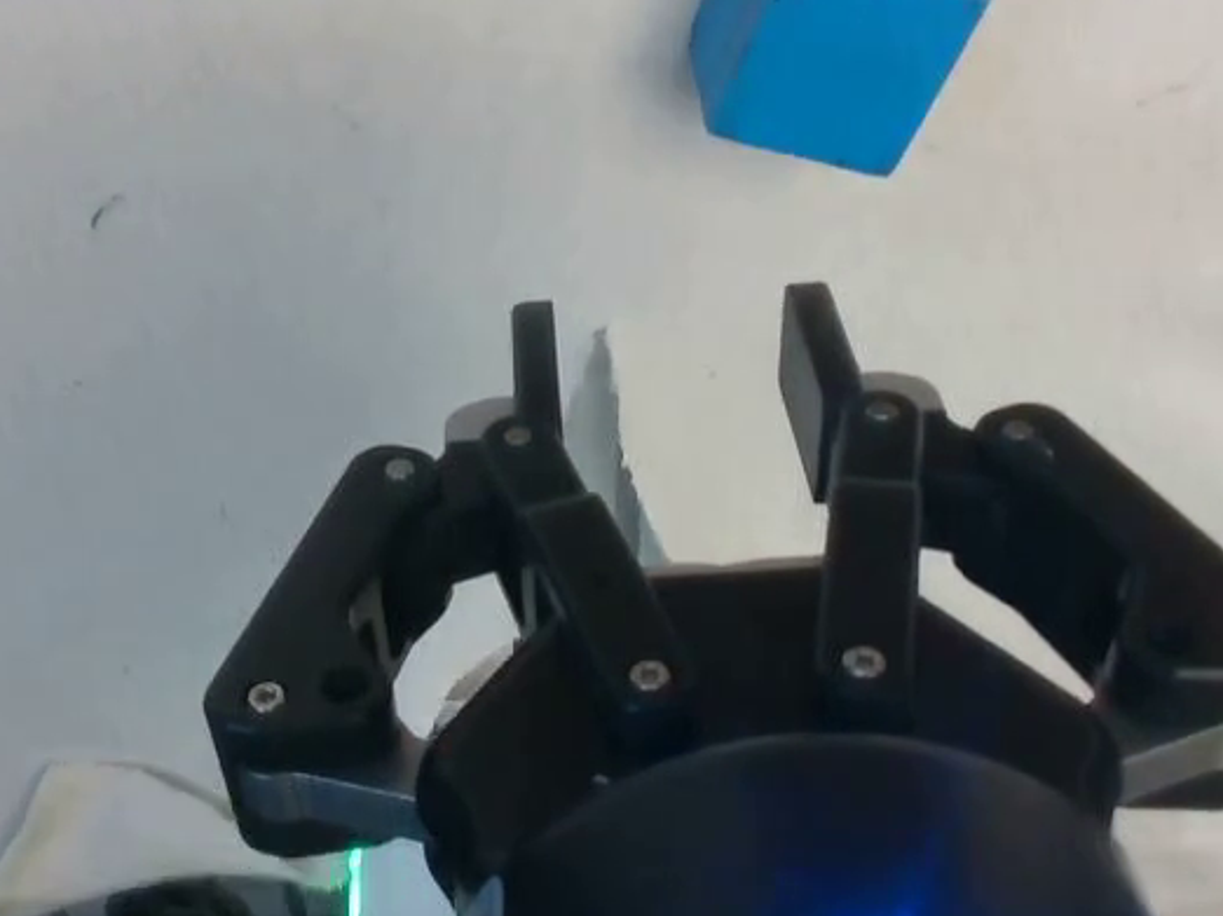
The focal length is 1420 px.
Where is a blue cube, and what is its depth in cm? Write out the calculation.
Pixel: (832, 59)
Endpoints: (692, 71), (952, 71)
Apparent size = 952 - 692 = 260 px
Real size ≈ 6.3 cm
Depth = focal length * real size / apparent size = 1420 * 6.3 / 260 = 34.4 cm
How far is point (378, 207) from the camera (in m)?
0.42
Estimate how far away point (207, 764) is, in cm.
62.3
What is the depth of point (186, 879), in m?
0.69
